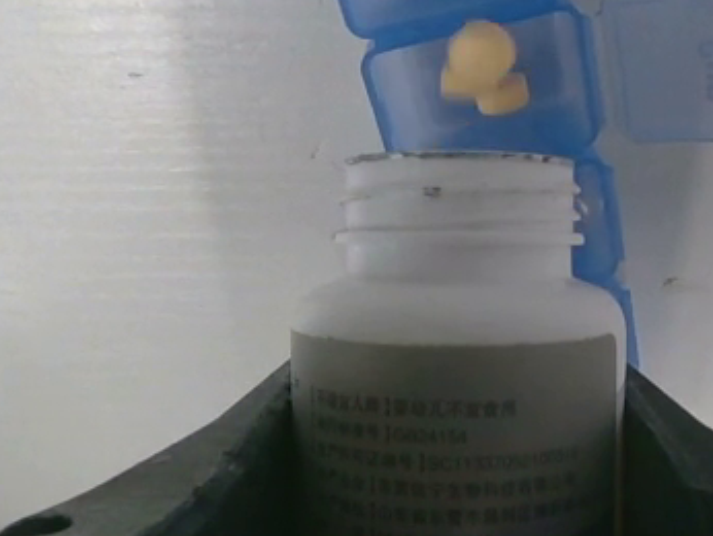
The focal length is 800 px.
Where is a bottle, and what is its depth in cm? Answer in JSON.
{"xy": [458, 372], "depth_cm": 9.9}
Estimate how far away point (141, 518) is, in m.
0.07
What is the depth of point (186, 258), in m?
0.18
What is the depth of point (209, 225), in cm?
17.6
